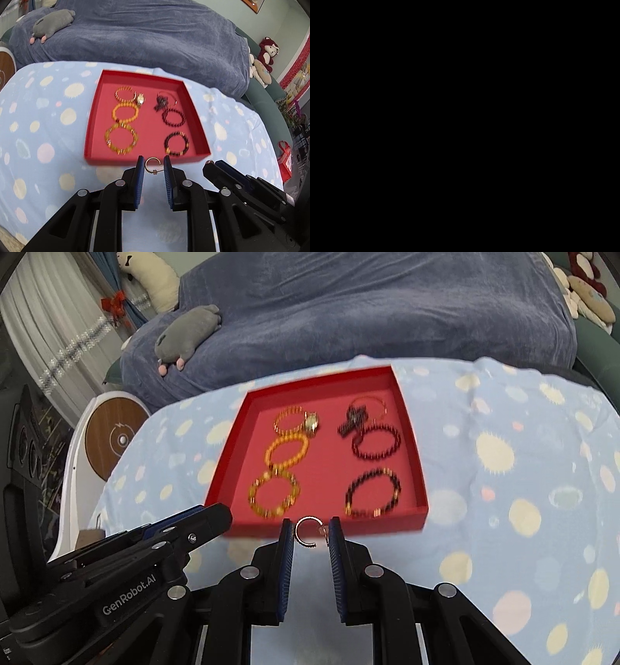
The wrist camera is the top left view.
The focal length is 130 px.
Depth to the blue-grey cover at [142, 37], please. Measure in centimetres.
The camera is separated from the blue-grey cover at [142, 37] by 73.9cm.

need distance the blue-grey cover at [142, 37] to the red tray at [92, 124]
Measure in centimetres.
Straight-line distance, the blue-grey cover at [142, 37] to the red tray at [92, 124]: 80.1cm.

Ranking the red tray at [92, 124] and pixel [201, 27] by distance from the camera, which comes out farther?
Of the two, the red tray at [92, 124] and pixel [201, 27], the farther is pixel [201, 27].

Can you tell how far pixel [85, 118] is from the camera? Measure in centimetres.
Relative to the camera, pixel [85, 118] sits at a depth of 25.9cm.

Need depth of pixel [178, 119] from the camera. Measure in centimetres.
Pixel [178, 119] lies at roughly 33.7cm from the camera.

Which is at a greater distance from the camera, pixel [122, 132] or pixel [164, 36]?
Seen from the camera, of pixel [122, 132] and pixel [164, 36] the further one is pixel [164, 36].

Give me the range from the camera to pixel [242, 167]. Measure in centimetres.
The distance from the camera to pixel [242, 167] is 31.0cm.

